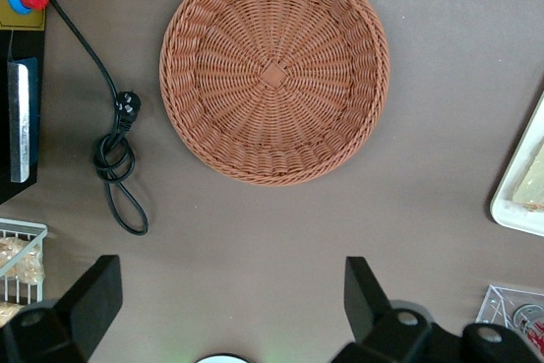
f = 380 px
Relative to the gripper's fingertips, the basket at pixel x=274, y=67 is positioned 2.9 cm right, 9.0 cm up and 37.7 cm forward.
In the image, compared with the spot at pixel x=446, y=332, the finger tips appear higher.
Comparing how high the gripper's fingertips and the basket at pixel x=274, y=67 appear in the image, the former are lower.
